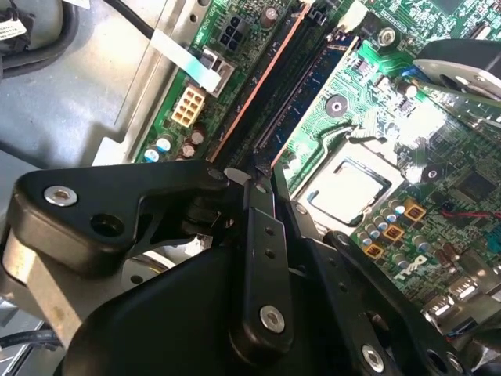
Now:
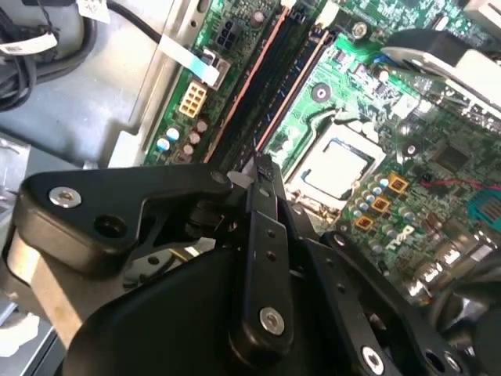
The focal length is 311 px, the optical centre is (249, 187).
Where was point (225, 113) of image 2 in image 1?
[226, 124]
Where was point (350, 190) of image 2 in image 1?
[361, 216]
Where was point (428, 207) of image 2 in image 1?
[444, 237]
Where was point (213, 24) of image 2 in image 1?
[216, 20]
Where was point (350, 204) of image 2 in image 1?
[359, 230]
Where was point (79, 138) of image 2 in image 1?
[56, 141]
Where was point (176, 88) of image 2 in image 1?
[169, 92]
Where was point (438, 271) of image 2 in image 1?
[450, 305]
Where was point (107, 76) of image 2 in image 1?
[90, 73]
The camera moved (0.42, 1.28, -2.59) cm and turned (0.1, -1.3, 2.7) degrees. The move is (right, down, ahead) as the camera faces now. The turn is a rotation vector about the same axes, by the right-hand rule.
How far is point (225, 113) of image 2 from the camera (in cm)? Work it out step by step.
Same point in image 1: (226, 124)
Lens distortion: small
Corrected for the turn = (226, 124) rotated by (-0.1, 1.3, -2.7) degrees = (230, 126)
Disparity in y = 126 - 113 = 13 px
Pixels from centre = 126 - 187 = -61 px
Depth = (focal length * move down - pixels from centre * move ahead) / disparity = (311 * 1.28 - (-61) * (-2.59)) / 13 = (398.08 - 157.99) / 13 = 240.09 / 13 = 18.5 cm
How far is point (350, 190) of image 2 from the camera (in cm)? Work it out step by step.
Same point in image 1: (361, 216)
Lens distortion: small
Corrected for the turn = (361, 216) rotated by (-0.1, 1.3, -2.7) degrees = (370, 211)
Disparity in y = 211 - 190 = 21 px
Pixels from centre = 211 - 187 = 24 px
Depth = (focal length * move down - pixels from centre * move ahead) / disparity = (311 * 1.28 - 24 * (-2.59)) / 21 = (398.08 - (-62.16)) / 21 = 460.24 / 21 = 21.9 cm
